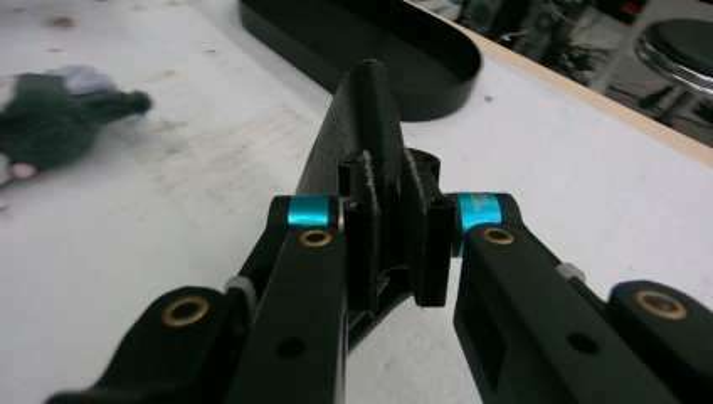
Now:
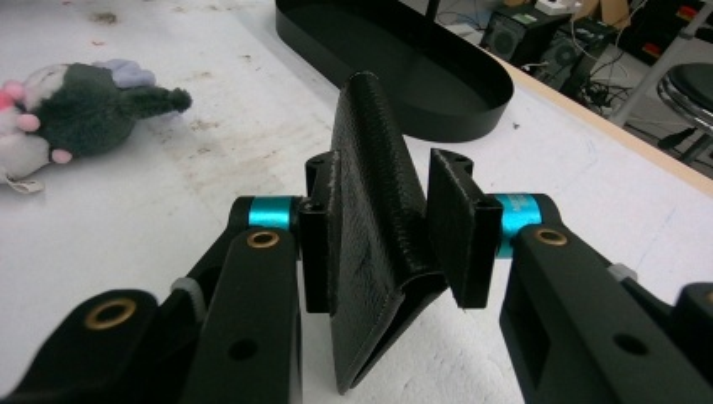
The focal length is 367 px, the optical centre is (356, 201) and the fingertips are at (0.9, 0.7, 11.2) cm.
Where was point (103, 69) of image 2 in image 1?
[56, 77]
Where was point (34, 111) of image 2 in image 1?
out of view
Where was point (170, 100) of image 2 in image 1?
[130, 103]
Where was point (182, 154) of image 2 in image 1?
[150, 156]
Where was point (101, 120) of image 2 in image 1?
[59, 130]
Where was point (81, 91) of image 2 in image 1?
[33, 102]
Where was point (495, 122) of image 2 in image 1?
[465, 96]
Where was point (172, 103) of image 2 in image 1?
[132, 106]
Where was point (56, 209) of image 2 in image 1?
[24, 223]
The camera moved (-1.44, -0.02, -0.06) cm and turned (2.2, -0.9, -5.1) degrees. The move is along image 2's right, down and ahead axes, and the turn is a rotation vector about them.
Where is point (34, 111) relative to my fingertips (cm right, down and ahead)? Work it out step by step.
Same point in image 1: out of view, so can't triangulate
Estimated depth ≈ 21.0 cm
Right of the camera ≈ -18.6 cm
Down from the camera ≈ -5.2 cm
Offset = (right, down, depth) - fingertips = (-18.6, -5.2, 21.0) - (0.9, 0.7, 11.2) = (-19.5, -5.9, 9.8) cm
Would closing now pinch that exact spot? no
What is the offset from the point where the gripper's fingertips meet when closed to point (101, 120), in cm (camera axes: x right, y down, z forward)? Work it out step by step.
Same point in image 1: (59, 130)
Lens distortion: small
With the camera's turn undone = (59, 130) rotated by (-2.2, 0.9, 5.1) degrees = (77, 120)
Parallax in x = 77 - 101 = -24 px
Pixels from centre = 77 - 356 = -279 px
Depth = (focal length * move right - pixels from centre * move ahead) / parallax = (367 * (-1.44) - (-279) * (-0.06)) / (-24) = (-528.48 - 16.74) / (-24) = -545.22 / (-24) = 22.7 cm
Right of the camera ≈ -15.9 cm
Down from the camera ≈ -5.1 cm
Offset = (right, down, depth) - fingertips = (-15.9, -5.1, 22.7) - (0.9, 0.7, 11.2) = (-16.8, -5.8, 11.5) cm
Would closing now pinch that exact spot? no
